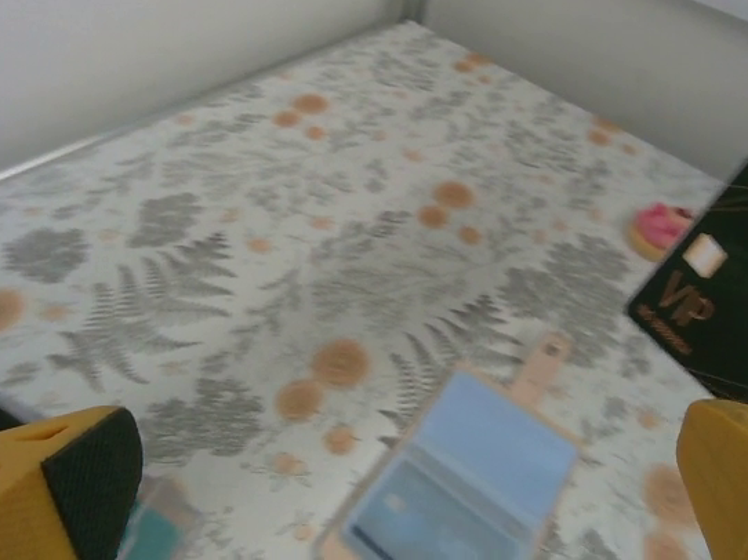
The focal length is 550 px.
What lateral correction lines the TCP up with the pale card at 422,522?
Approximately 12 mm to the right.
Along the gripper's pointing direction, would the pale card at 422,522 lie beyond a 300 mm advance? Write 1 for yes and 0 for no.
0
To get the pale card at 422,522 straight ahead of the gripper, up or down in its camera view?
It has to go down to point at the pale card at 422,522.
